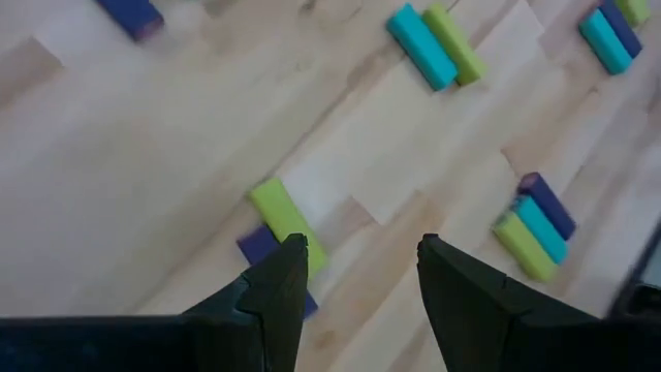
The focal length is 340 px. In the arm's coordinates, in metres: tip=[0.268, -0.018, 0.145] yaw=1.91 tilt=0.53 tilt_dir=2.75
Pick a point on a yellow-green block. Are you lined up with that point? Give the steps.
Yellow-green block: at (285, 221)
Where the gripper would land: (276, 222)
Offset right in the picture ≈ 0.007 m
Offset up in the picture ≈ 0.001 m
Picture right, in the arm's axes = (cos(yaw), sin(yaw)) = (cos(1.91), sin(1.91)) = (-0.333, 0.943)
Picture up, in the arm's axes = (-sin(yaw), cos(yaw)) = (-0.943, -0.333)
Move = offset right × picture right + offset up × picture up = 0.007 × (-0.333, 0.943) + 0.001 × (-0.943, -0.333) = (-0.003, 0.006) m
Goal = tip + move = (0.268, -0.018) + (-0.003, 0.006) = (0.265, -0.012) m
Distance to move = √((-0.003)² + 0.006²) = 0.007 m
Lined up (within 0.02 m)? 0.007 < 0.02, so yes
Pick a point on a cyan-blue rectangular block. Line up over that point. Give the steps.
Cyan-blue rectangular block: at (407, 27)
Where the gripper would land: (276, 222)
Offset right in the picture ≈ 0.110 m
Offset up in the picture ≈ 0.162 m
Picture right, in the arm's axes = (cos(yaw), sin(yaw)) = (cos(1.91), sin(1.91)) = (-0.333, 0.943)
Picture up, in the arm's axes = (-sin(yaw), cos(yaw)) = (-0.943, -0.333)
Move = offset right × picture right + offset up × picture up = 0.110 × (-0.333, 0.943) + 0.162 × (-0.943, -0.333) = (-0.189, 0.050) m
Goal = tip + move = (0.268, -0.018) + (-0.189, 0.050) = (0.079, 0.032) m
Distance to move = √((-0.189)² + 0.050²) = 0.196 m
Lined up to begin with (within 0.02 m)? 0.196 ≥ 0.02, so no
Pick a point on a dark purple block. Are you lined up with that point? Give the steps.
Dark purple block: at (533, 186)
Where the gripper would land: (276, 222)
Offset right in the picture ≈ 0.249 m
Offset up in the picture ≈ 0.028 m
Picture right, in the arm's axes = (cos(yaw), sin(yaw)) = (cos(1.91), sin(1.91)) = (-0.333, 0.943)
Picture up, in the arm's axes = (-sin(yaw), cos(yaw)) = (-0.943, -0.333)
Move = offset right × picture right + offset up × picture up = 0.249 × (-0.333, 0.943) + 0.028 × (-0.943, -0.333) = (-0.109, 0.225) m
Goal = tip + move = (0.268, -0.018) + (-0.109, 0.225) = (0.159, 0.207) m
Distance to move = √((-0.109)² + 0.225²) = 0.250 m
Lined up (within 0.02 m)? 0.250 ≥ 0.02, so no
